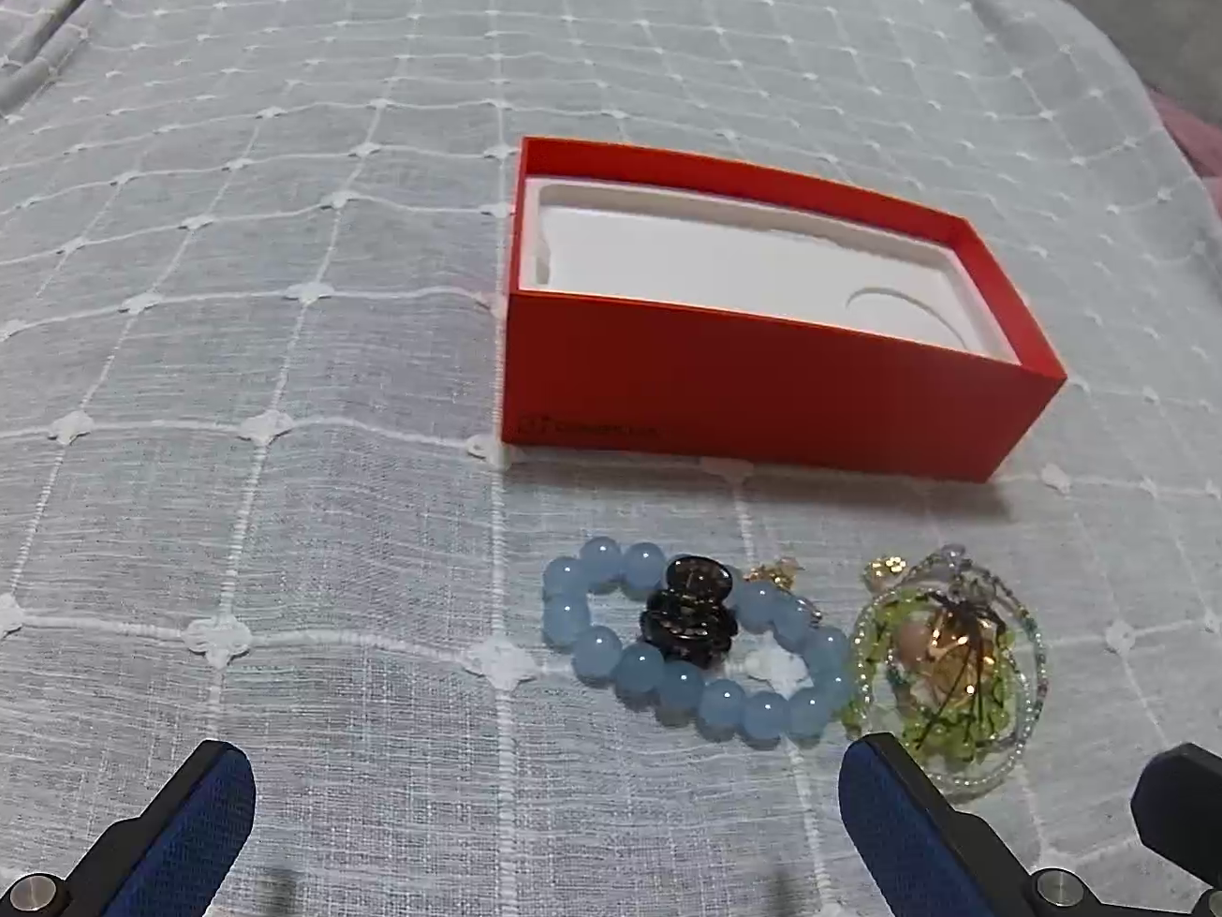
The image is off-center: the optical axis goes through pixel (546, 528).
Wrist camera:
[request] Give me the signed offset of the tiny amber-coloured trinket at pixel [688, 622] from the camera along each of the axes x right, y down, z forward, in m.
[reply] (0.033, 0.022, 0.161)
